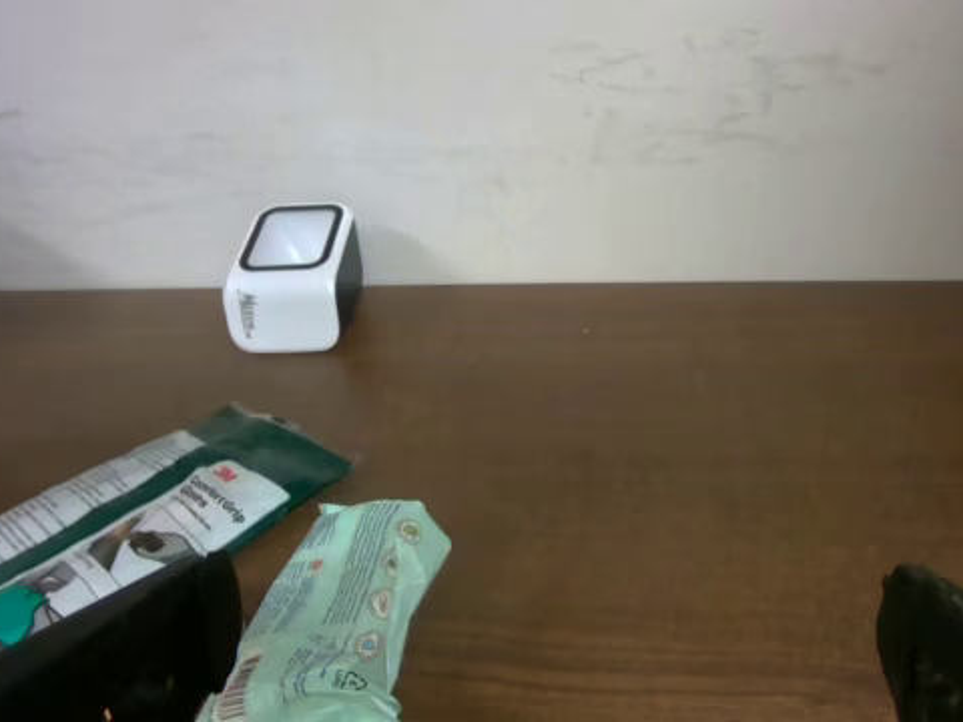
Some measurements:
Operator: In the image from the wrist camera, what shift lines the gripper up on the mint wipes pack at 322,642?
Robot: 3.3 inches to the left and 5.1 inches down, roughly.
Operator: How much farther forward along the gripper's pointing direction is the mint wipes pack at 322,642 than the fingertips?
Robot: Roughly 4.2 inches.
